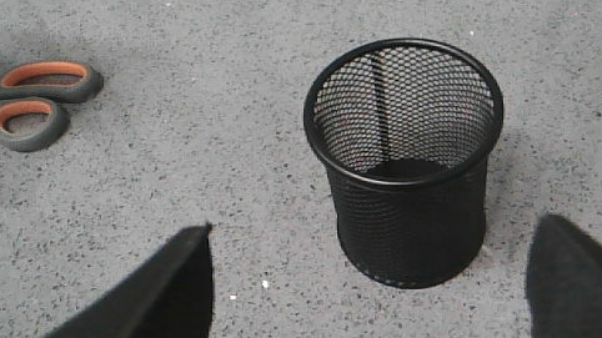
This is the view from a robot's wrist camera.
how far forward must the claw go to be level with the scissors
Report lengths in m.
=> Roughly 0.299 m.
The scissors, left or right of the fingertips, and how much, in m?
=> 0.236 m to the left.
